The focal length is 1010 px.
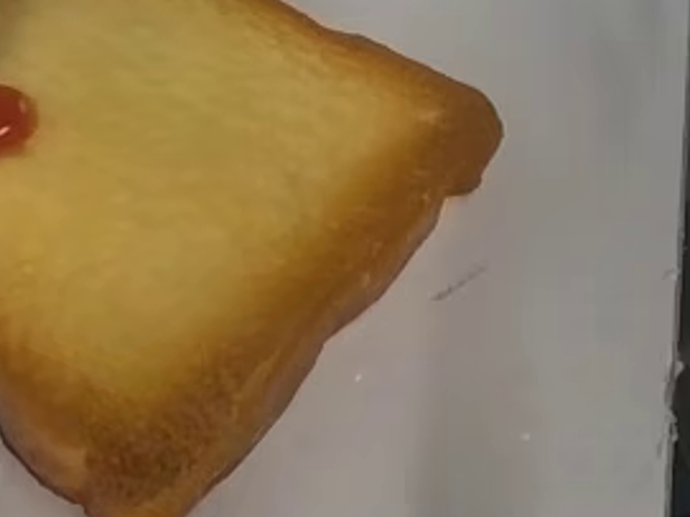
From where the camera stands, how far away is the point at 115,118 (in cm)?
18.7

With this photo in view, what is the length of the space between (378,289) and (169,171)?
45mm

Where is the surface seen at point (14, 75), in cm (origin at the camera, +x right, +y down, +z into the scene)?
(-6.4, -3.5, 19.1)

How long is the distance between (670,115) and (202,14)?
10.9 cm

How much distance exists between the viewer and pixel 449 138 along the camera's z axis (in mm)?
197

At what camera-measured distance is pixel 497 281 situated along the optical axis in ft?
0.667

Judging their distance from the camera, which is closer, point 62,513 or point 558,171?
point 62,513

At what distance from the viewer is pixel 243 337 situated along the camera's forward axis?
162 mm

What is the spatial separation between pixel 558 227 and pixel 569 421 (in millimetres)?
45

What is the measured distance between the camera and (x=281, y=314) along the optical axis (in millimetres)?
167

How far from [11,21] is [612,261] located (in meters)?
0.131

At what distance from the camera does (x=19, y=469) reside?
0.165 m

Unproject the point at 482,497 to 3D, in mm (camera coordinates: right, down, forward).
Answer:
(23, 42, 174)

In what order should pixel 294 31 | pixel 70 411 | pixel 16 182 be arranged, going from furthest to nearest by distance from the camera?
pixel 294 31 > pixel 16 182 > pixel 70 411

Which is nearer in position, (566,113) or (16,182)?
(16,182)

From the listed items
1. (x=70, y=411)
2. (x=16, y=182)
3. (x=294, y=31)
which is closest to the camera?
(x=70, y=411)

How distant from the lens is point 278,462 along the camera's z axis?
0.173 meters

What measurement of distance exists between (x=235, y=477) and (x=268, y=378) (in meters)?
0.020

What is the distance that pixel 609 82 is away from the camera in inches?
9.52

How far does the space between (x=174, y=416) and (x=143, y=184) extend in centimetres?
4.7

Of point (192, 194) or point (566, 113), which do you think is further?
point (566, 113)

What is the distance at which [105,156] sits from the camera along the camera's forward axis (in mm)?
181

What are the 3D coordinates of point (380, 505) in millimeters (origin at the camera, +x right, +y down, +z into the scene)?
(6, 42, 171)
